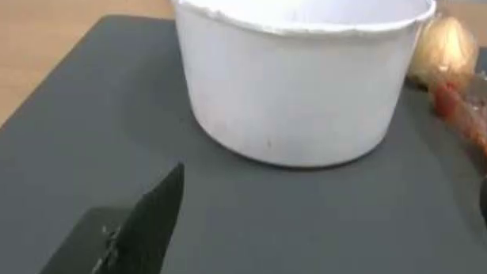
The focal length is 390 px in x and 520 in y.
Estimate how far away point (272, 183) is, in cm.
29.9
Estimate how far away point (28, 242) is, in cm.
23.1
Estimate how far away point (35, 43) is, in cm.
44.0
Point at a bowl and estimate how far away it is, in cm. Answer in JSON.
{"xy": [298, 52], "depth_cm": 26.3}
